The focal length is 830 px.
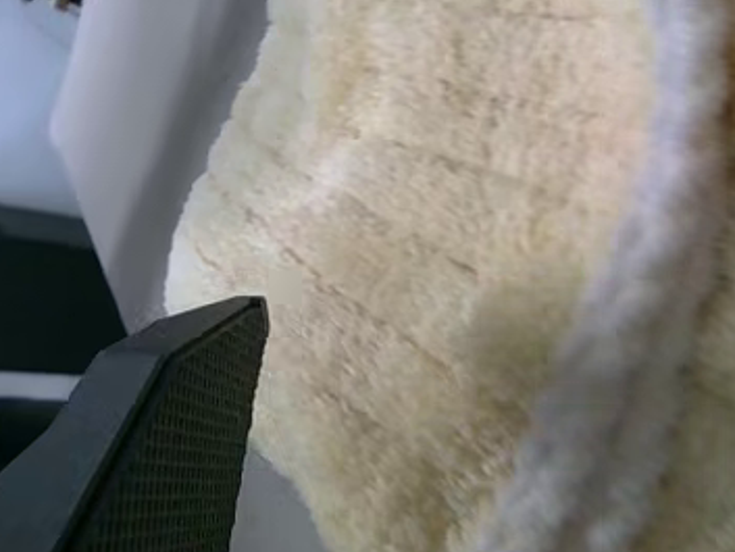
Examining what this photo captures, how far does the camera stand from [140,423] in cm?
7.0

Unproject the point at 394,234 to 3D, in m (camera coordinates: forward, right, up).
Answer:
(0.127, 0.004, 0.006)

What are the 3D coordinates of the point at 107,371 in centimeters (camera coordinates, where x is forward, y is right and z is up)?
(7.8, -2.4, -0.9)

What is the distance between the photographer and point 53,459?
67mm

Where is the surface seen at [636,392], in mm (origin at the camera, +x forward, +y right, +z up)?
(83, 28, -12)

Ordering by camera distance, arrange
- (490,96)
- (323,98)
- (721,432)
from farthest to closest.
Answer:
(323,98), (490,96), (721,432)

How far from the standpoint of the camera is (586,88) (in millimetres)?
97

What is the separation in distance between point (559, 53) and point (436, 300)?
0.04 meters

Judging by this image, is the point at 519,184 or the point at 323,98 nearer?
the point at 519,184

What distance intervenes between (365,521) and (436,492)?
0.043 ft

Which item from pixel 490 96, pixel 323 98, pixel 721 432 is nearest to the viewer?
pixel 721 432

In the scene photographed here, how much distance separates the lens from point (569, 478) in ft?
0.28

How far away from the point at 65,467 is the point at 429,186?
0.07m

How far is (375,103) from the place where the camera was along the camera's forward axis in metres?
0.14

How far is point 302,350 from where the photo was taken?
135mm

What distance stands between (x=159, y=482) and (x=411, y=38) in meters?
0.08

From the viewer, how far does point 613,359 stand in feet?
0.28

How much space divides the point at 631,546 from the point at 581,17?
63mm

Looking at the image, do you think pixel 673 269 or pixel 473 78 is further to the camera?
pixel 473 78

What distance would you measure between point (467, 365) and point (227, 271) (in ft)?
0.28

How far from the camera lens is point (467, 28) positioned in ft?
0.39

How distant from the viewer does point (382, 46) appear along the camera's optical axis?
138 millimetres

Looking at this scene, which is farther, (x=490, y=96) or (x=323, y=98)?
(x=323, y=98)
